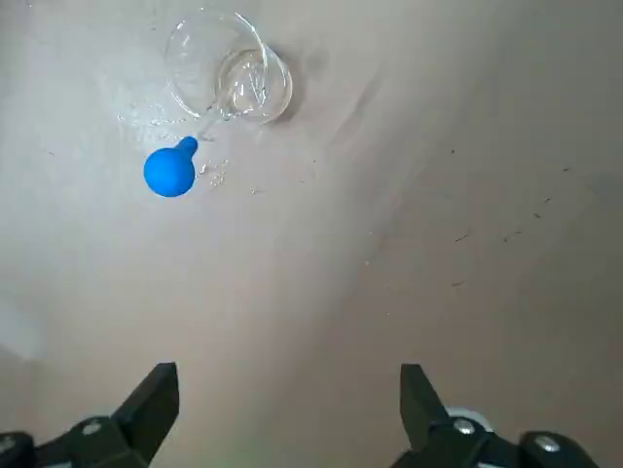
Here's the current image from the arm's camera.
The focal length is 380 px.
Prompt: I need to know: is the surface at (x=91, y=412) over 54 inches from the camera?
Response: No

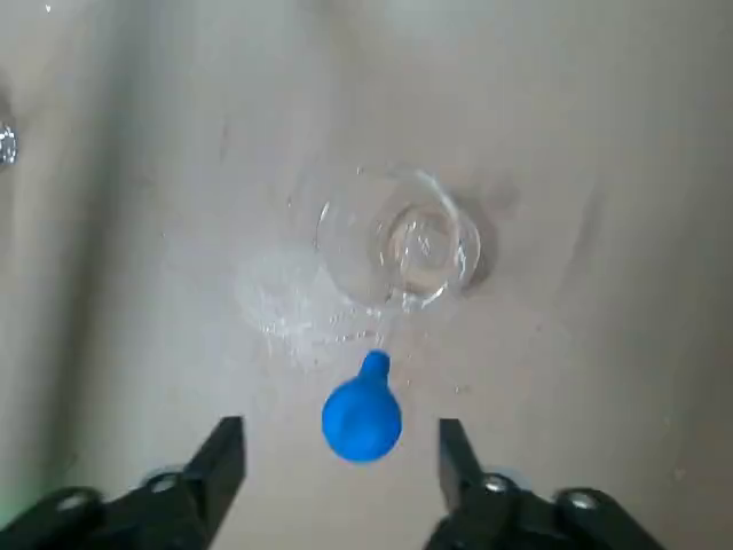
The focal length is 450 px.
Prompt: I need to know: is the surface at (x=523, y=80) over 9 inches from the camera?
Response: Yes

